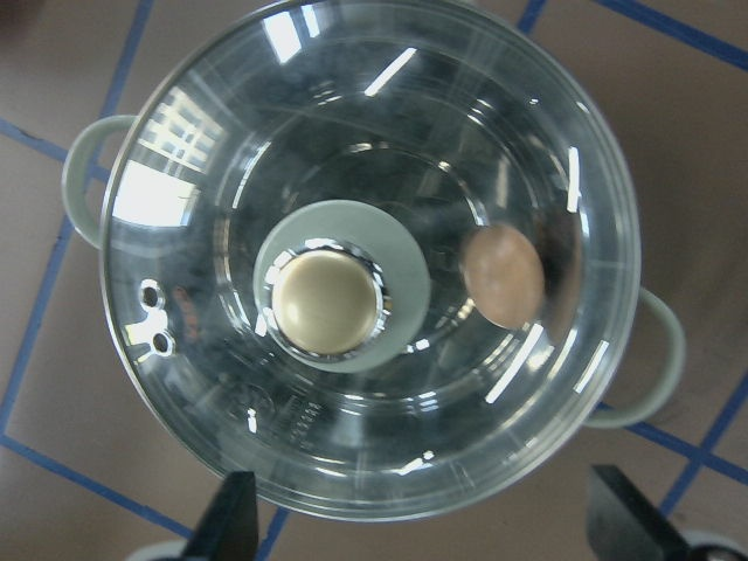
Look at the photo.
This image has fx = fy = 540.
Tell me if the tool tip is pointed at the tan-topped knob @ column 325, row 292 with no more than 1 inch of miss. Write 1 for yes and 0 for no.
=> 0
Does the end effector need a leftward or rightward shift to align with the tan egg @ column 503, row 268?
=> right
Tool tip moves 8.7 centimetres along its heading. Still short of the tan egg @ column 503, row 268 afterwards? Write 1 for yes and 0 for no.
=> 1
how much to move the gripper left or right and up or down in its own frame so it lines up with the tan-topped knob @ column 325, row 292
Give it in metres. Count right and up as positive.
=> [-0.030, 0.052]
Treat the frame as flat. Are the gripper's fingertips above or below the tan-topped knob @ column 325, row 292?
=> below
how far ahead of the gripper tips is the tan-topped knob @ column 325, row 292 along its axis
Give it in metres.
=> 0.031
